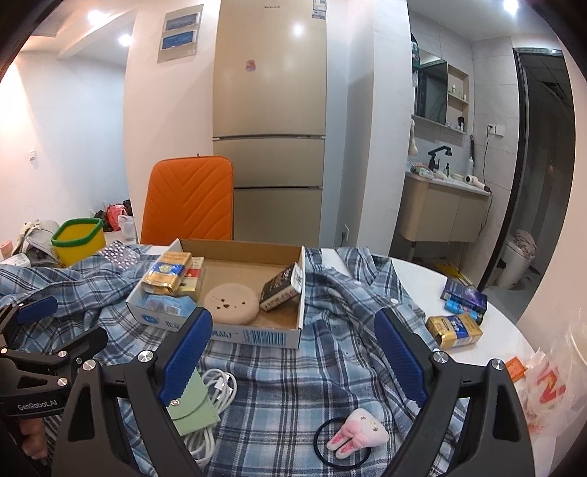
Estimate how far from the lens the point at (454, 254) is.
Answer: Roughly 1746 millimetres.
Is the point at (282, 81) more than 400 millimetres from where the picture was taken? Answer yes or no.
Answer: Yes.
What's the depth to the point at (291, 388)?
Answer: Roughly 198 millimetres.
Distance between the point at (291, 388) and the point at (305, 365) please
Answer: Roughly 37 millimetres.
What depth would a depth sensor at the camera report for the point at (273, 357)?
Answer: Roughly 240 millimetres.
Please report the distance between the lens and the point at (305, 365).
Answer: Roughly 230 millimetres.
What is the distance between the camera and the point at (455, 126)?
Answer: Roughly 1289 millimetres.
